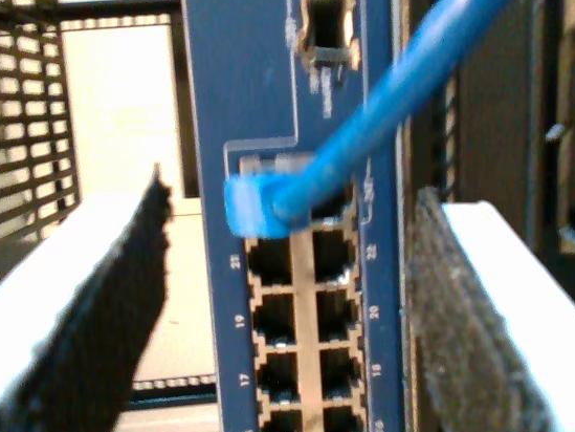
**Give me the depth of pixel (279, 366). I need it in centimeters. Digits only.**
16.4

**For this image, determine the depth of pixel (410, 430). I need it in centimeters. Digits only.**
15.6

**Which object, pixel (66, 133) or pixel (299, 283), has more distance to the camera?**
pixel (66, 133)

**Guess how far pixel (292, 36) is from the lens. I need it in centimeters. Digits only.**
14.3

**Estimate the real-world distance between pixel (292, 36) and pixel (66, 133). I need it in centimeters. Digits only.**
45.3

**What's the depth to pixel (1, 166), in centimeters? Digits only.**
43.3

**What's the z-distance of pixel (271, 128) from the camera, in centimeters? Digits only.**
14.8

